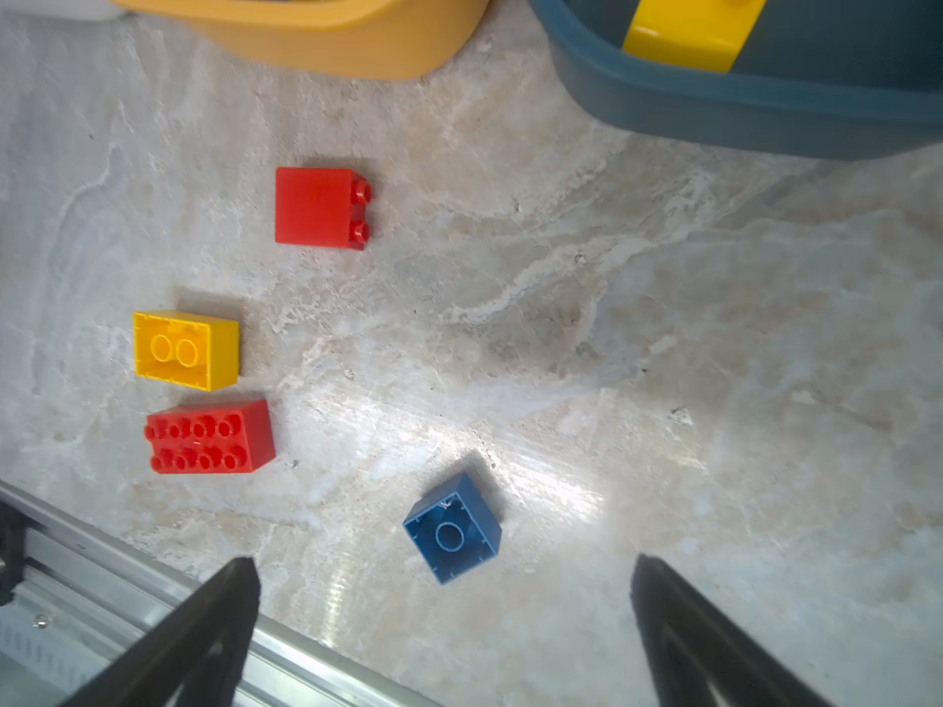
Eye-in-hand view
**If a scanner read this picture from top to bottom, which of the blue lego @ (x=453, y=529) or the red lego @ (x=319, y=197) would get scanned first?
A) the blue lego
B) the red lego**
B

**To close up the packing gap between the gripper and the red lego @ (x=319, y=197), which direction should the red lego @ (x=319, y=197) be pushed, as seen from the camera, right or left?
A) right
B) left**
A

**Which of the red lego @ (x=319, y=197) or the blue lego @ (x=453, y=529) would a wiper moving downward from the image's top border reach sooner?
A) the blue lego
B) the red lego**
B

